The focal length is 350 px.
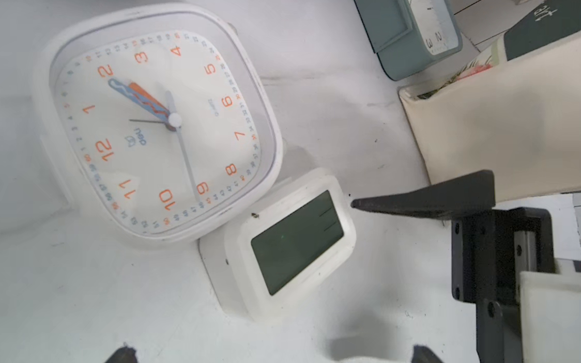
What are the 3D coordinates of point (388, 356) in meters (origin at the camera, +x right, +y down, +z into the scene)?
(0.070, 0.118, 0.266)

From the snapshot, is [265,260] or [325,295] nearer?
[265,260]

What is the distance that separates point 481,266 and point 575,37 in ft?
0.582

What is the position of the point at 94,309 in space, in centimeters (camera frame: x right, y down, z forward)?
(-8.2, 5.0, 14.3)

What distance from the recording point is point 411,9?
0.305 metres

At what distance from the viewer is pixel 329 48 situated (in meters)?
0.287

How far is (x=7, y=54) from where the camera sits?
135 millimetres

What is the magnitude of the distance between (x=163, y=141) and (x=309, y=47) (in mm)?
166

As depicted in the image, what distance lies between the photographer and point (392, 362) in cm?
26.8

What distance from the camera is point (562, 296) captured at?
12.8 centimetres

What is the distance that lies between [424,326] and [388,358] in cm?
5.6

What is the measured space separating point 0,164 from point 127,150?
0.050 metres

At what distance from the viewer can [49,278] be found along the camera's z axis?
0.440 ft

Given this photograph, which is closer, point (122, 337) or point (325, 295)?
point (122, 337)

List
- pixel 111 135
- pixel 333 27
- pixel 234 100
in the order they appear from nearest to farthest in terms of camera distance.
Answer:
pixel 111 135 < pixel 234 100 < pixel 333 27

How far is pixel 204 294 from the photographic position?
0.178m

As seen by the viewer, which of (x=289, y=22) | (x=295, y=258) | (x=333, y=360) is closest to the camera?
(x=295, y=258)

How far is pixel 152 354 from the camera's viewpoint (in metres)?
0.156

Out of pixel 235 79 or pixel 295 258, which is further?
pixel 295 258

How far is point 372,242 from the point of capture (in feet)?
0.914

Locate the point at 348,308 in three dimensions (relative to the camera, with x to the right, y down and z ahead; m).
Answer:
(0.039, 0.081, 0.248)

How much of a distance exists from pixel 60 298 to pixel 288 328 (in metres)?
0.123

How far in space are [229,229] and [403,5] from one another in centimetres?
24.5
